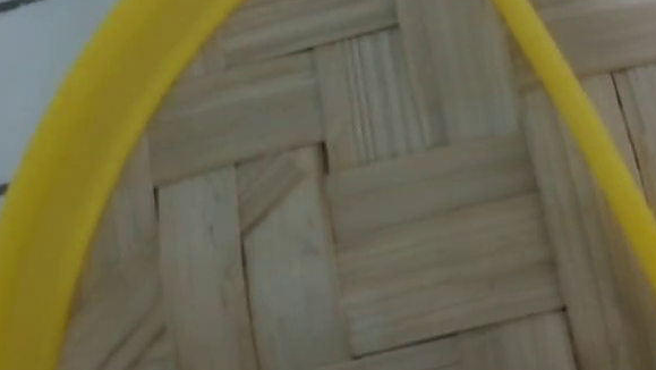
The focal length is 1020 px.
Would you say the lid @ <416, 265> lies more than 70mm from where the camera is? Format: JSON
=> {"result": true}
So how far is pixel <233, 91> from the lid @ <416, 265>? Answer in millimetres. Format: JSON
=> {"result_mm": 37}
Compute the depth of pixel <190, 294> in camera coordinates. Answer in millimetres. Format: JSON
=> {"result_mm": 142}
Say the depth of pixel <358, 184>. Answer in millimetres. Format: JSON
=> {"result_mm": 140}
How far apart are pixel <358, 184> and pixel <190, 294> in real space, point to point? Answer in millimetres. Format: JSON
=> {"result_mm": 27}
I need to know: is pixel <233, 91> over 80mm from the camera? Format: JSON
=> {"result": true}
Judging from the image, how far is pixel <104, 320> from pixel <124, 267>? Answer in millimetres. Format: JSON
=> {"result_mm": 8}
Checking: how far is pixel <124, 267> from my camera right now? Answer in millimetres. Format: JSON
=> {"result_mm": 148}
